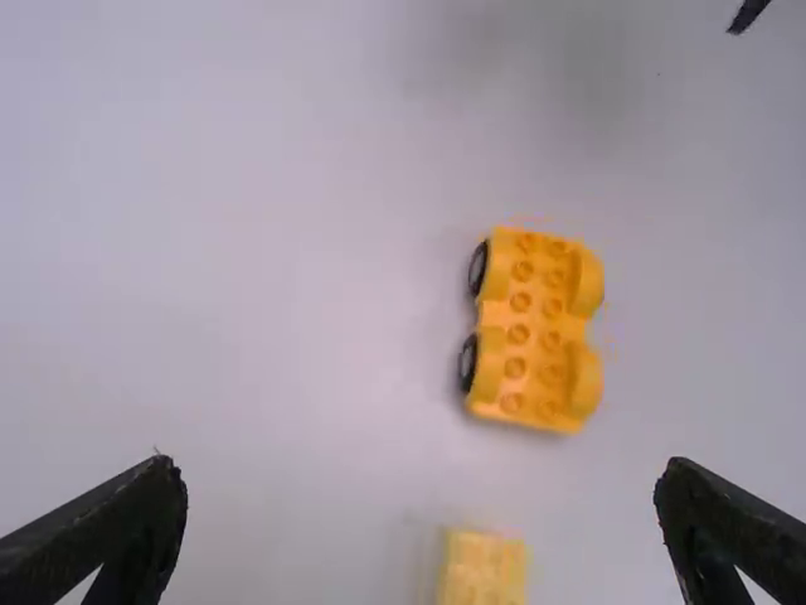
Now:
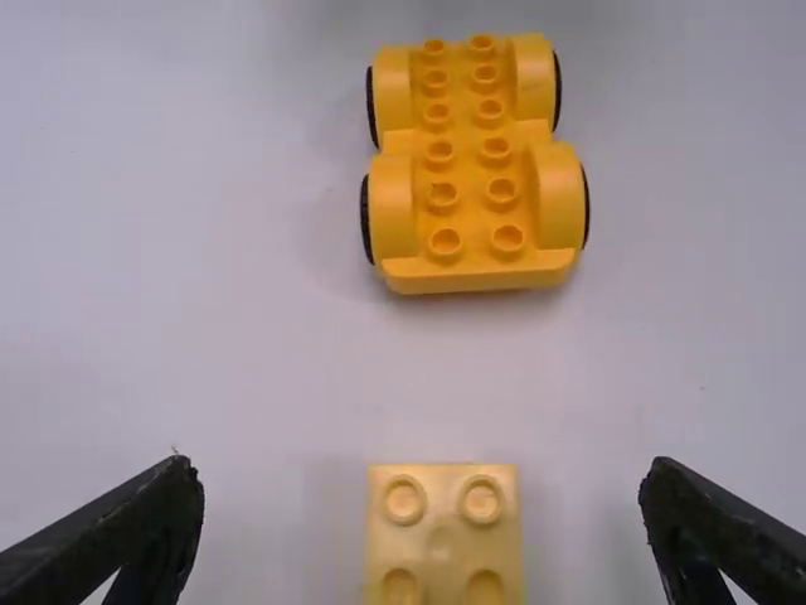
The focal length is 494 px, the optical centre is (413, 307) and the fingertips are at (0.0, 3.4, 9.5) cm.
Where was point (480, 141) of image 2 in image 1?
[545, 330]
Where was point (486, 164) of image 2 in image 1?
[546, 349]
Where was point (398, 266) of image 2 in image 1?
[481, 407]
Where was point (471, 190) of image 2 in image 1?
[534, 367]
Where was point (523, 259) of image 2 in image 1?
[554, 421]
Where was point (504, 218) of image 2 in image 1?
[549, 391]
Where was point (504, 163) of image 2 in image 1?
[557, 351]
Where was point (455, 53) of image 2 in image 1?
[541, 251]
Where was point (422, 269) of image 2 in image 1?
[495, 412]
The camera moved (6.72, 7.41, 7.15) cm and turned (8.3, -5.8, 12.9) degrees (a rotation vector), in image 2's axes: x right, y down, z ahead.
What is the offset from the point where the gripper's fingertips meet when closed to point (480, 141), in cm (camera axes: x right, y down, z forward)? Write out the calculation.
Same point in image 1: (545, 330)
Lens distortion: small
Corrected for the turn = (545, 330) rotated by (-8.3, 5.8, -12.9) degrees = (612, 367)
Disparity in y = 367 - 141 = 226 px
Pixels from centre = 367 - 307 = 60 px
Depth = (focal length * move down - pixels from centre * move ahead) / disparity = (494 * 7.41 - 60 * 7.15) / 226 = (3660.54 - 429) / 226 = 3231.54 / 226 = 14.3 cm
Right of the camera = (x - centre x) * depth / focal length = (480 - 413) * 14.3 / 494 = 1.9 cm
Down from the camera = (y - centre y) * depth / focal length = (141 - 307) * 14.3 / 494 = -4.8 cm
Offset = (right, down, depth) - fingertips = (1.9, -4.8, 14.3) - (0.0, 3.4, 9.5) = (1.9, -8.2, 4.8) cm
Between the fingers? no
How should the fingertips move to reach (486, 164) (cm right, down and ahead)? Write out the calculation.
Same point in image 1: (546, 349)
Lens distortion: small
Corrected for the turn = (546, 349) rotated by (-8.3, 5.8, -12.9) degrees = (619, 386)
Disparity in y = 386 - 164 = 222 px
Pixels from centre = 386 - 307 = 79 px
Depth = (focal length * move down - pixels from centre * move ahead) / disparity = (494 * 7.41 - 79 * 7.15) / 222 = (3660.54 - 564.85) / 222 = 3095.69 / 222 = 13.9 cm
Right of the camera = (x - centre x) * depth / focal length = (486 - 413) * 13.9 / 494 = 2.1 cm
Down from the camera = (y - centre y) * depth / focal length = (164 - 307) * 13.9 / 494 = -4.0 cm
Offset = (right, down, depth) - fingertips = (2.1, -4.0, 13.9) - (0.0, 3.4, 9.5) = (2.1, -7.4, 4.4) cm
Between the fingers? no
